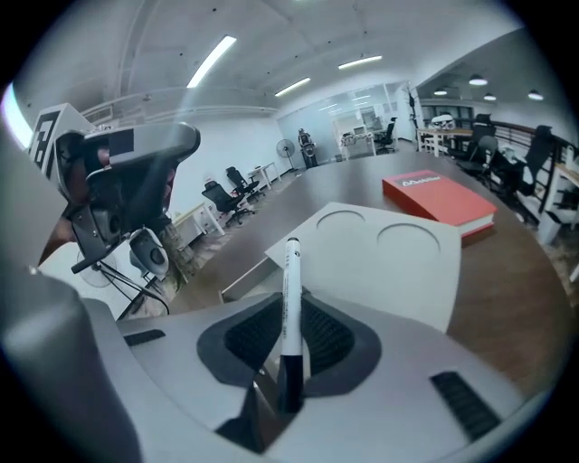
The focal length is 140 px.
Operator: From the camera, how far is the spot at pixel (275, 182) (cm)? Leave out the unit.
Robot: 477.1
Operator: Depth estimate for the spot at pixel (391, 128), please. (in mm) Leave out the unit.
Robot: 2848
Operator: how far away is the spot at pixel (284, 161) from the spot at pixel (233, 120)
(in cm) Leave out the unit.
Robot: 251.1
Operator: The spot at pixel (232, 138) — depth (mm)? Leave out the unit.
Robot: 3377
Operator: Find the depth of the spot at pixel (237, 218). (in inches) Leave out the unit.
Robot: 112.9
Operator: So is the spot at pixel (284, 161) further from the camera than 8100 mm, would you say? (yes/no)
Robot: No
